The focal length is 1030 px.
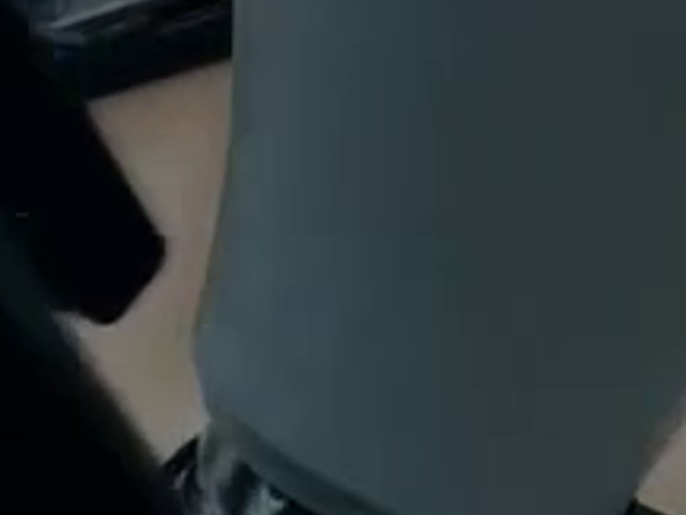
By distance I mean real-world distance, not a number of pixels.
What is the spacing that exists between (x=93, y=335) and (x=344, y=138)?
0.25 metres

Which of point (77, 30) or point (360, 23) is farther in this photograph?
point (77, 30)

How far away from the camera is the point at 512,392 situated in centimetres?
6.2

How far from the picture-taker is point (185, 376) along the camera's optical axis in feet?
0.86

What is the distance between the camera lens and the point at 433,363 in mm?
62

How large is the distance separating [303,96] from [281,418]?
0.02m

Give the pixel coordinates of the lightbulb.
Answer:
(605, 128)

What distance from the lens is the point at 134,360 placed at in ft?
0.91

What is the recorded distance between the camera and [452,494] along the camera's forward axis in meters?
0.07

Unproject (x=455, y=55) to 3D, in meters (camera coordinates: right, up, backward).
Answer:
(0.006, 0.010, -0.053)

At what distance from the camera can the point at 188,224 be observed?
1.118ft

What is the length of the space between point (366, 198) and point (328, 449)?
1.8 cm

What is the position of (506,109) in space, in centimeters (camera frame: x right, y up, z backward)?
(0.8, 0.7, -5.3)

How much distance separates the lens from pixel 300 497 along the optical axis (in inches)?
2.75

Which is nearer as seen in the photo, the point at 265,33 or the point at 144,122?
the point at 265,33

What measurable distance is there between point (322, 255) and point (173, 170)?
0.33 metres

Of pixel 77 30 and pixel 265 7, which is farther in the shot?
pixel 77 30

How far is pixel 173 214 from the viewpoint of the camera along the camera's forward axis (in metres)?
0.35
